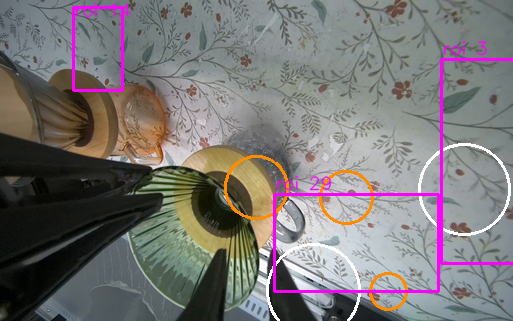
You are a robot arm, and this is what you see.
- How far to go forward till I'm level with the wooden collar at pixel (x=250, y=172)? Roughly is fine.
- 0.06 meters
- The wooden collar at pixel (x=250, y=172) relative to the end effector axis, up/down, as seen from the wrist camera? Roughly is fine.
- up 0.01 meters
